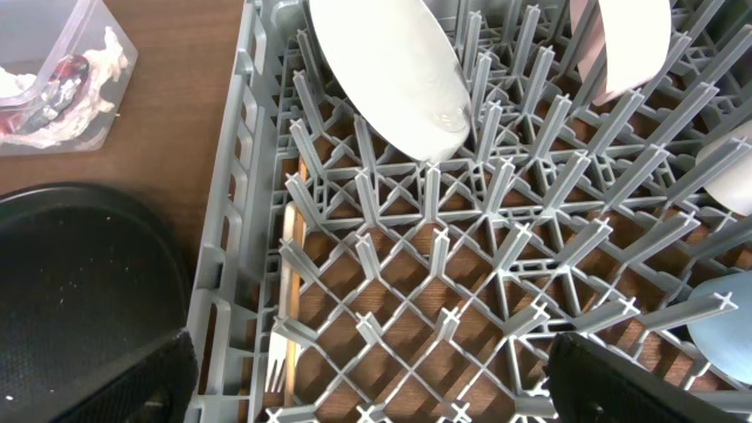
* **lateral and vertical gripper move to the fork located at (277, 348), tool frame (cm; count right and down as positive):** -7.8, 16.0
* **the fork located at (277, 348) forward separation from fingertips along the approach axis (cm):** 16.3
